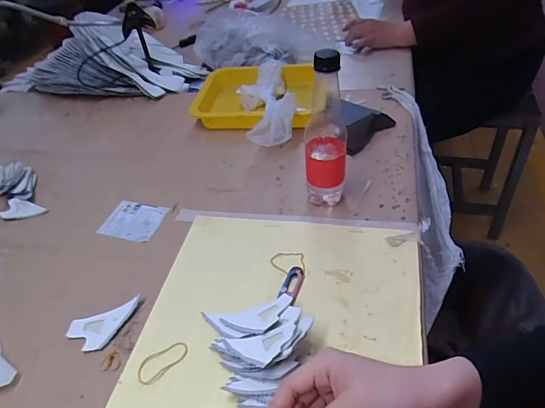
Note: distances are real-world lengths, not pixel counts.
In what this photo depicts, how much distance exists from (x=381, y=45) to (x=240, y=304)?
32.74 inches

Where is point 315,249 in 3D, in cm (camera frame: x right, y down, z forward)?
(5.6, 6.0, 55.1)

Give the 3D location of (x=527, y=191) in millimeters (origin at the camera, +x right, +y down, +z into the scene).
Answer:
(952, -48, 1565)

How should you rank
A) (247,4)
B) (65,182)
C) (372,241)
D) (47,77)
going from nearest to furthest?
(372,241)
(65,182)
(47,77)
(247,4)

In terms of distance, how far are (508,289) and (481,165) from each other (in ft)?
2.49

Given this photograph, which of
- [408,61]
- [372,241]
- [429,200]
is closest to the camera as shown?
[372,241]

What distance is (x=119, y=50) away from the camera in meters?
0.90

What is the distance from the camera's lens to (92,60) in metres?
0.89

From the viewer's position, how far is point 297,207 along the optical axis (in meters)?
0.61

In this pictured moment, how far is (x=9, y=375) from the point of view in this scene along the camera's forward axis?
450 mm

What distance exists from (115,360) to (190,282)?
0.394ft

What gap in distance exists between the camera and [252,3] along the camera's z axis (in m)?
1.40

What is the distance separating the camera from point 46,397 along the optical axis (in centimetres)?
44.1

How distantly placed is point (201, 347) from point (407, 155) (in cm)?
43.2

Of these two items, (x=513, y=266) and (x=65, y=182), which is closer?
(x=65, y=182)

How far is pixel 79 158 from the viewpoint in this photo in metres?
0.75

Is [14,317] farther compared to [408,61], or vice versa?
[408,61]

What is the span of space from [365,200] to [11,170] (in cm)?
59.5

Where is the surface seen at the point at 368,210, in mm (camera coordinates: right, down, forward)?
(136, 9, 591)

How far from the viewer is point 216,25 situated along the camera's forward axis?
1008mm

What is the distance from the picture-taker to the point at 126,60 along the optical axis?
908mm

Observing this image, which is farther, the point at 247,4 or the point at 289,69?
the point at 247,4

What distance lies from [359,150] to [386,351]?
34.6 cm
